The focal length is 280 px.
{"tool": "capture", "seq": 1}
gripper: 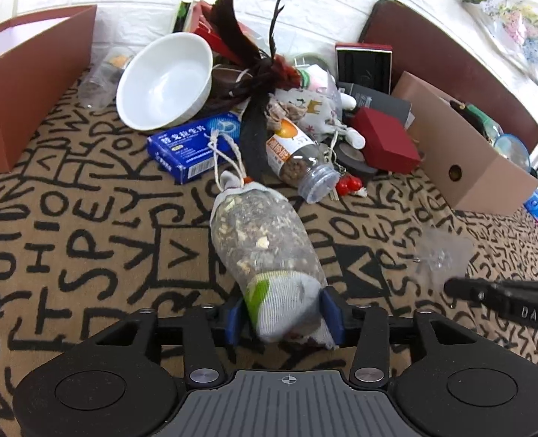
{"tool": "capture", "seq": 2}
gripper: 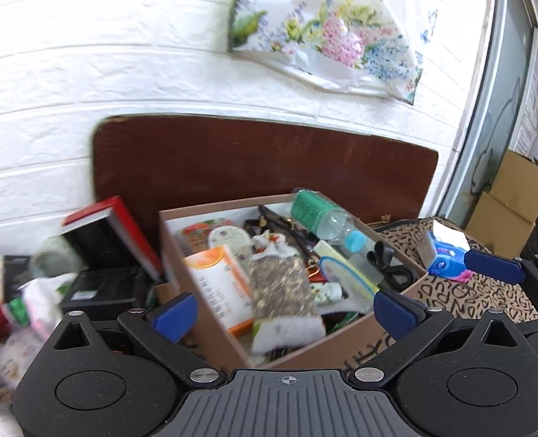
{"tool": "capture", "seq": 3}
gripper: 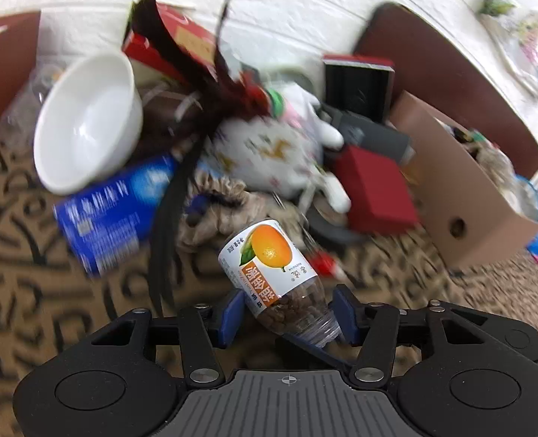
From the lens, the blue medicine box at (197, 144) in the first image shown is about 24.5 centimetres away.
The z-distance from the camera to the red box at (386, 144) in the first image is 30.1 centimetres.
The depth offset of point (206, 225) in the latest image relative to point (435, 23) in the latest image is -13.3 centimetres.
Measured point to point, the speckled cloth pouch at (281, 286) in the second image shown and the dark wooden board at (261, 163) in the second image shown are 24.4 centimetres apart.
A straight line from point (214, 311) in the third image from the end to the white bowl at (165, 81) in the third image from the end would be 28.4 centimetres long.
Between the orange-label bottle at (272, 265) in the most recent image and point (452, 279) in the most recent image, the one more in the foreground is the orange-label bottle at (272, 265) in the most recent image.
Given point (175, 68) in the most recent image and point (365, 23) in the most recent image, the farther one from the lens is point (365, 23) in the most recent image.
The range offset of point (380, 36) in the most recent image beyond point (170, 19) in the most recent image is 10.8 centimetres.
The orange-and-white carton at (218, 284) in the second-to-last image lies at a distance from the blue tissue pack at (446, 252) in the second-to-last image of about 50.3 centimetres.
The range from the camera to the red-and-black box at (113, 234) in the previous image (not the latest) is 31.6 centimetres.
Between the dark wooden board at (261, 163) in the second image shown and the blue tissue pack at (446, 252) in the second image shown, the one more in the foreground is the dark wooden board.
